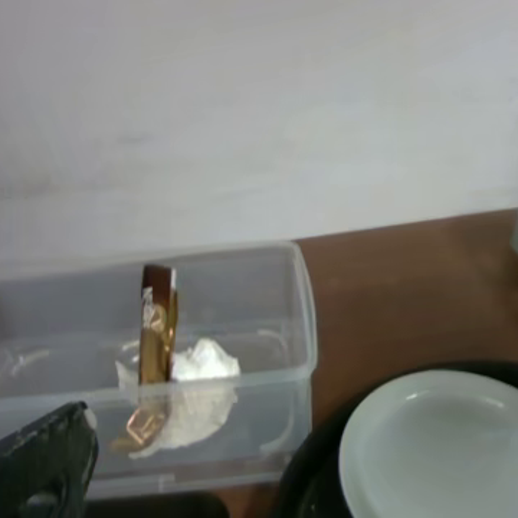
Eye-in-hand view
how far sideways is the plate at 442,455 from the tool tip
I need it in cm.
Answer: Right 9.3cm.
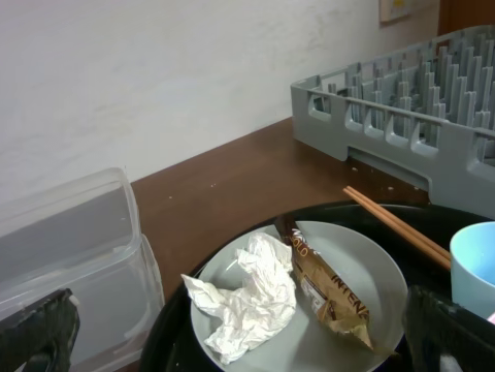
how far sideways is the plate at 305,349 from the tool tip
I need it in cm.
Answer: Right 5.0cm.
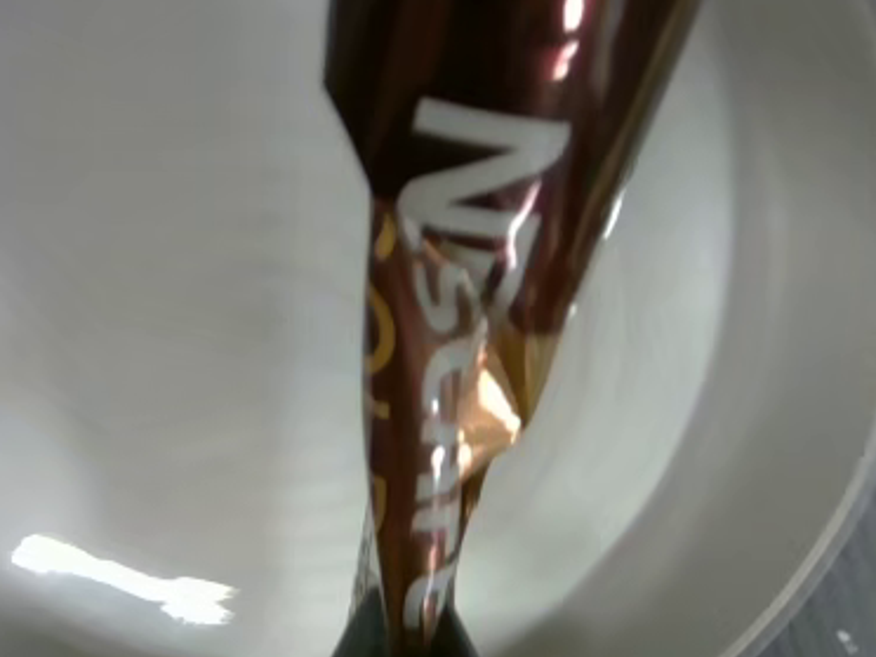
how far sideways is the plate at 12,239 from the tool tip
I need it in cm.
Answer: Left 5.9cm.
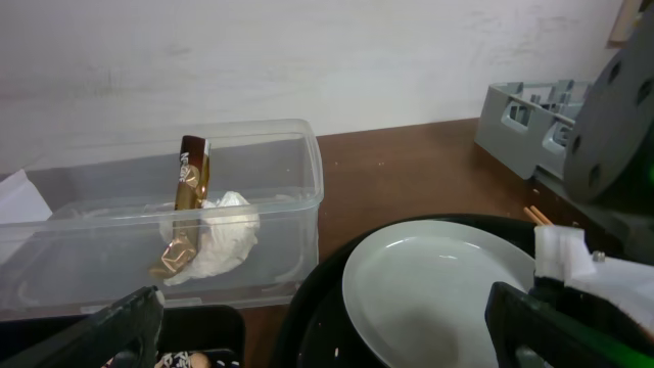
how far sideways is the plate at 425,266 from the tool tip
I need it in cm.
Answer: Right 9.8cm.
